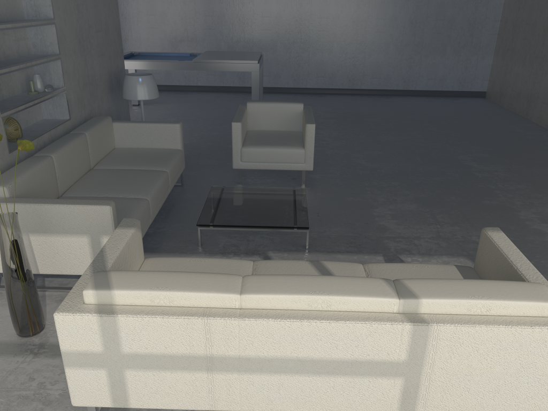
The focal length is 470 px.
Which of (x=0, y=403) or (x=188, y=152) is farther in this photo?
(x=188, y=152)

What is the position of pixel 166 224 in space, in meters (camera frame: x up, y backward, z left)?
(-0.15, -3.67, 0.83)

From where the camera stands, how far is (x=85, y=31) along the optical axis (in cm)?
411

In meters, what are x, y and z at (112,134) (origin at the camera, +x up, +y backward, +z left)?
(0.62, -4.15, 1.41)

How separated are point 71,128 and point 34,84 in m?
0.47

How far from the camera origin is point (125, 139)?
4.23 m

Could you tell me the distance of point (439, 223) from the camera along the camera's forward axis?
3.76 metres

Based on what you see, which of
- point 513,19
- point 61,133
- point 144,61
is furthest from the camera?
point 513,19

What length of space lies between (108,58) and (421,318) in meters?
4.11

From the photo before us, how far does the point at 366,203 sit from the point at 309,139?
768 millimetres

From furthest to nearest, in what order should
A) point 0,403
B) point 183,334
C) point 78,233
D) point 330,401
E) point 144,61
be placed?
1. point 144,61
2. point 78,233
3. point 0,403
4. point 330,401
5. point 183,334

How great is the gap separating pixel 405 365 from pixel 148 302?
3.14 feet

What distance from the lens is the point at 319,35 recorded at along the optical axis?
8343 mm

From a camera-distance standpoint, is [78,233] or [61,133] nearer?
[78,233]

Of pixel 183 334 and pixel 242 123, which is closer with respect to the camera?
pixel 183 334

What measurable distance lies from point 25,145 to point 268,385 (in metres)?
1.70

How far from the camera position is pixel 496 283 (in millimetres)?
1763

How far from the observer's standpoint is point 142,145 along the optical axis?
167 inches

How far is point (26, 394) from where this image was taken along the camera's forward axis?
2094mm

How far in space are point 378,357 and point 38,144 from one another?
9.23 ft

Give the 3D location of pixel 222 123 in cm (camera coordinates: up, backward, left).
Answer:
(114, -660, 72)

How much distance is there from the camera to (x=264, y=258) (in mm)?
3218

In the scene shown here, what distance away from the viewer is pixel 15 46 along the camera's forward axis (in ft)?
11.3
